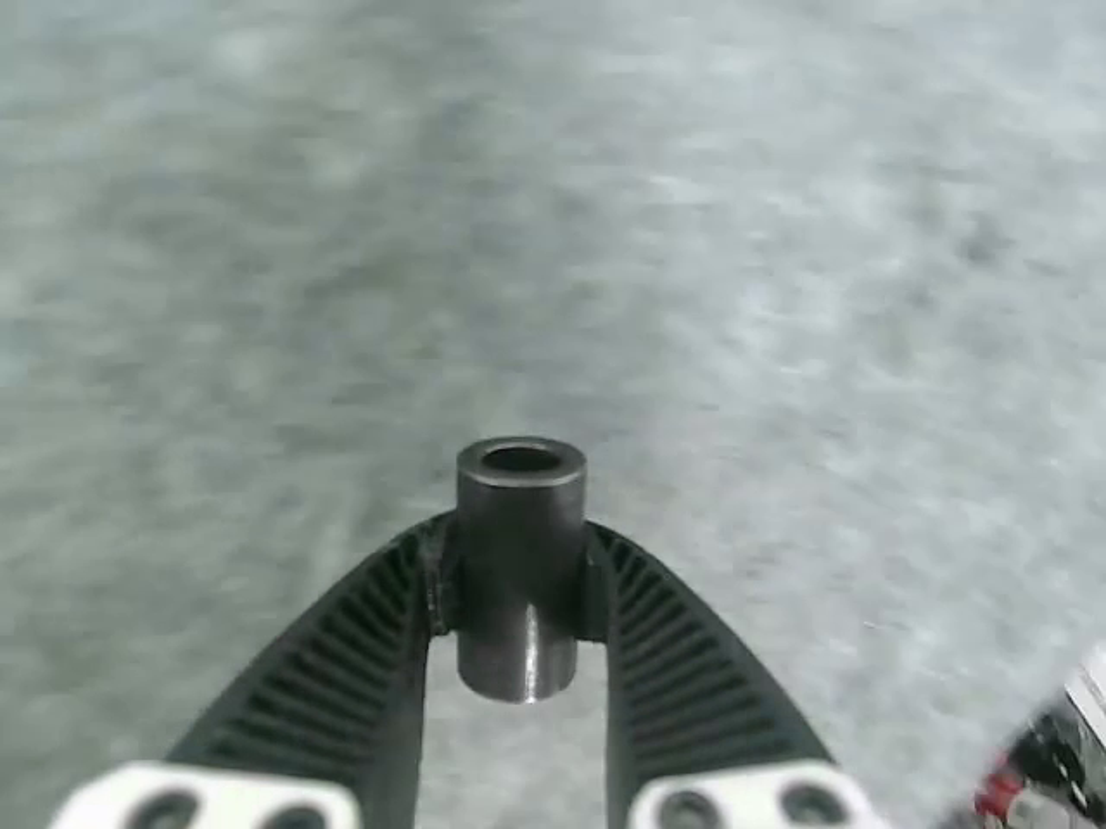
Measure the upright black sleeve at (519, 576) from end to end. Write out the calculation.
Physical size ≈ 4.1 cm
Edge pixels: (519, 437), (519, 702)
Apparent size = 702 − 437 = 265 px
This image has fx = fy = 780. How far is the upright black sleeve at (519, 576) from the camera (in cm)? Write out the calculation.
Distance from the camera = focal length × physical size / apparent size = 780 × 4.1 / 265 = 12.1 cm
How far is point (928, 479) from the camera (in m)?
0.175
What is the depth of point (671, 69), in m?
0.159
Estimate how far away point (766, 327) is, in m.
0.165
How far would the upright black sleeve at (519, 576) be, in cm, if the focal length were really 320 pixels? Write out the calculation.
Distance from the camera = focal length × physical size / apparent size = 320 × 4.1 / 265 = 5.0 cm
